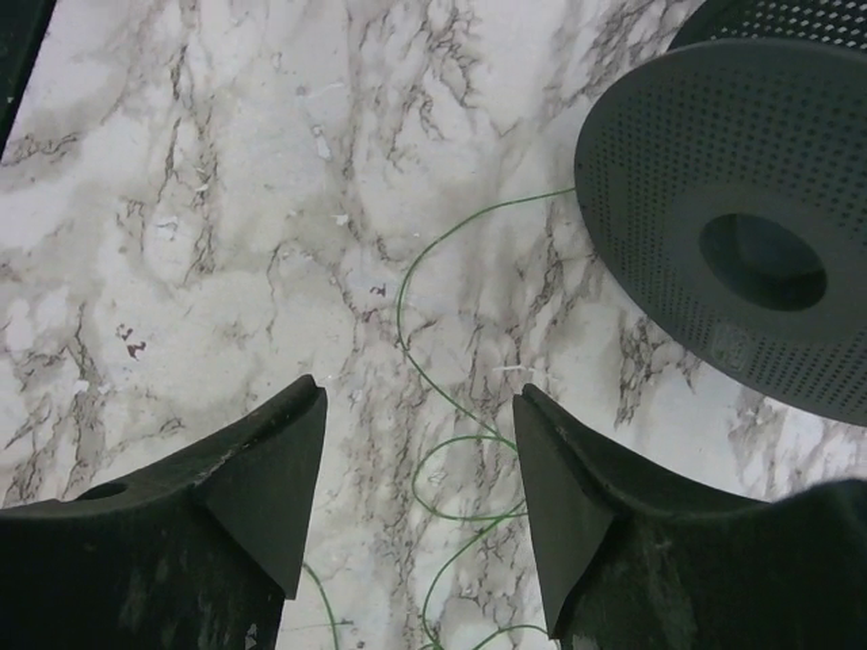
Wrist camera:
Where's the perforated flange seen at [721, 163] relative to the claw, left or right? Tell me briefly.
From what I can see, right.

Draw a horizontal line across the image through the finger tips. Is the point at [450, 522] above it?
No.

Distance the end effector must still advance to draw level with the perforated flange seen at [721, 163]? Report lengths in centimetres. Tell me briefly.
9.6 centimeters ahead.

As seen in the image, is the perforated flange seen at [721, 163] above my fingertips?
Yes.

